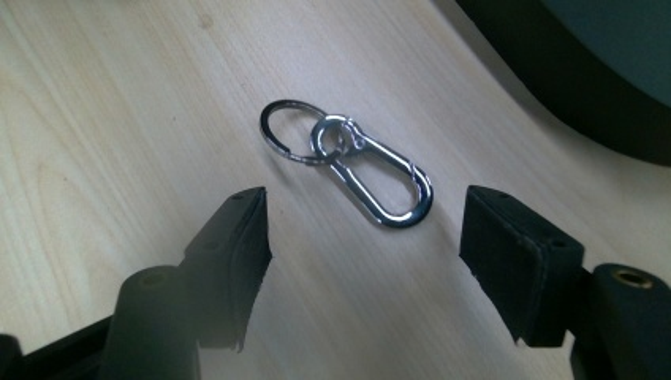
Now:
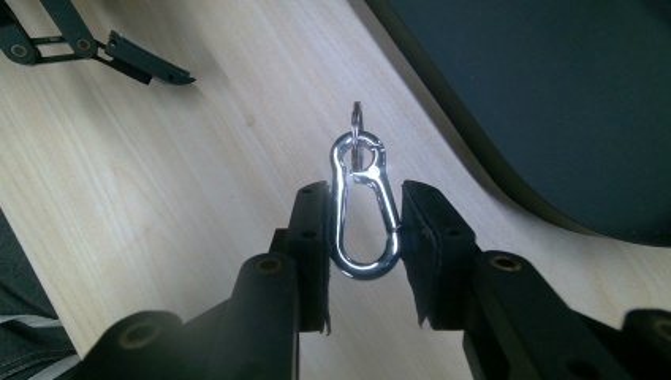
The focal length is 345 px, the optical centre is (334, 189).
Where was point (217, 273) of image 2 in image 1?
[143, 228]
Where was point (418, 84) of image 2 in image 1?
out of view
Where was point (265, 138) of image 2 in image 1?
[225, 43]
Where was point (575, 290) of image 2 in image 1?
[663, 242]
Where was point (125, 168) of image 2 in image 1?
[17, 81]
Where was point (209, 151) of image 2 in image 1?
[145, 59]
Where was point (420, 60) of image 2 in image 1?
out of view
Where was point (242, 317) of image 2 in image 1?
on the gripper
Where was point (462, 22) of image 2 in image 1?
out of view
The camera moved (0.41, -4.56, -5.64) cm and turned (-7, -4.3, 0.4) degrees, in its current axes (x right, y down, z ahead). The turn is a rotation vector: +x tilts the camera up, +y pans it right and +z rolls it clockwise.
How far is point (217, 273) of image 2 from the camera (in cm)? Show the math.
In image 1: (143, 228)
Lens distortion: small
With the camera's turn undone = (143, 228) rotated by (7, 4.3, -0.4) degrees = (177, 186)
Parallax in y = 186 - 273 = -87 px
Pixels from centre = 186 - 189 = -3 px
Depth = (focal length * move down - pixels from centre * move ahead) / parallax = (345 * (-4.56) - (-3) * (-5.64)) / (-87) = (-1573.2 - 16.92) / (-87) = -1590.12 / (-87) = 18.3 cm
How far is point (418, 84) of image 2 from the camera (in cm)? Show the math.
In image 1: out of view, so can't triangulate
Estimated depth: about 17.8 cm
